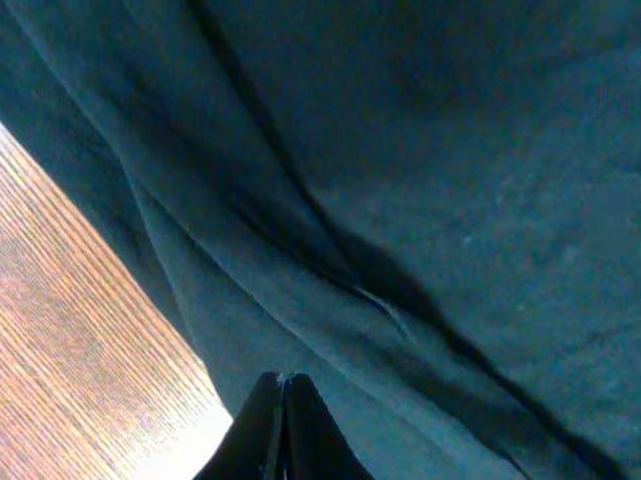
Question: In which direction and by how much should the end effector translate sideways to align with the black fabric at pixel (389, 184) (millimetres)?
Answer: Something like 36 millimetres to the right.

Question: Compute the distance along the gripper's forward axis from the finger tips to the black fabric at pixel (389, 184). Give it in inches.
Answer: Approximately 2.8 inches.

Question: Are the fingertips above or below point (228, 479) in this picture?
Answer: In the picture, the fingertips are above point (228, 479).

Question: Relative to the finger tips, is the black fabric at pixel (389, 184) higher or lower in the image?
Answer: In the image, the black fabric at pixel (389, 184) appears higher than the finger tips.

